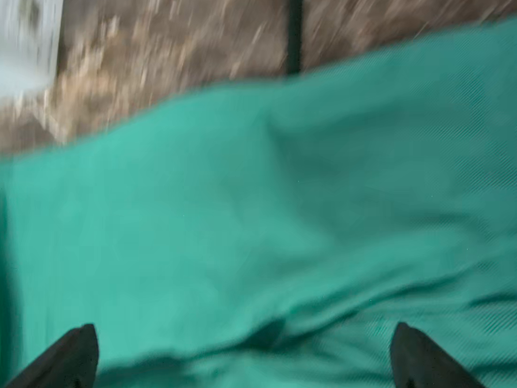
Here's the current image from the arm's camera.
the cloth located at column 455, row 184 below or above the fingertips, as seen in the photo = above
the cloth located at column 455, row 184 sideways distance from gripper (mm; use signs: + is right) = +140
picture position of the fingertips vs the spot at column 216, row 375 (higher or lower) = higher
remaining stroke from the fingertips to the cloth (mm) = 116
